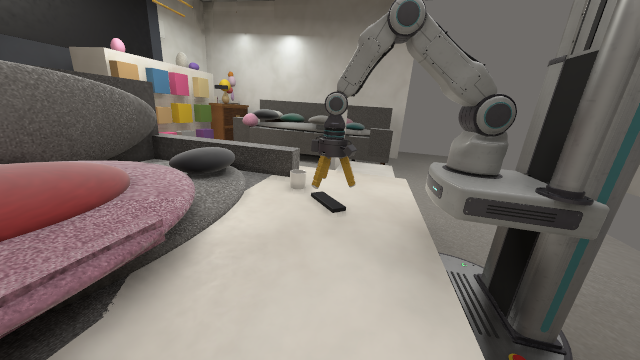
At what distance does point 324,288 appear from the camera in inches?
19.08

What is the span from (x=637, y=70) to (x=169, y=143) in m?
1.753

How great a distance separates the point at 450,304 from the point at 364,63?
1.946 ft

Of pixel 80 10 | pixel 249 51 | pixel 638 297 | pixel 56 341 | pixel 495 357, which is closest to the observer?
pixel 56 341

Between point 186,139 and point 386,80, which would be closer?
point 186,139

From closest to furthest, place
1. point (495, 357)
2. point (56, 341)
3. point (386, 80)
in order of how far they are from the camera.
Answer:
point (56, 341) → point (495, 357) → point (386, 80)

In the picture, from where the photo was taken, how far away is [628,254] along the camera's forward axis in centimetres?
165.9

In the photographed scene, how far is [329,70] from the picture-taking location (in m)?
4.542

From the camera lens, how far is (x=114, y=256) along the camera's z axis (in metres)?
0.380

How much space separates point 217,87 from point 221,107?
0.520 metres

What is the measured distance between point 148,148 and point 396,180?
4.769 ft

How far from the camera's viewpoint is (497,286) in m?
0.774

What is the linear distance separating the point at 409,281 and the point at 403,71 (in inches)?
178.49

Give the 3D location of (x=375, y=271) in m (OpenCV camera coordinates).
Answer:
(0.130, 0.215, 0.548)

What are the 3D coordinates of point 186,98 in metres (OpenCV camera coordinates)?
(-2.122, -1.296, 3.709)

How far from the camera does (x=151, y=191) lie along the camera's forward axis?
0.579 m

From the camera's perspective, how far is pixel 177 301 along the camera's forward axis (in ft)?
1.405

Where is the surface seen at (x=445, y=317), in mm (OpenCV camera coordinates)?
(234, 256, 435)

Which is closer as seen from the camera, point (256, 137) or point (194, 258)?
point (194, 258)

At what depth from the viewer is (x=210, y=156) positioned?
3.159 feet

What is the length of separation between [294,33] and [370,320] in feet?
16.920

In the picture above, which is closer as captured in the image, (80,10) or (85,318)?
(85,318)

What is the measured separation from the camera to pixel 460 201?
531mm
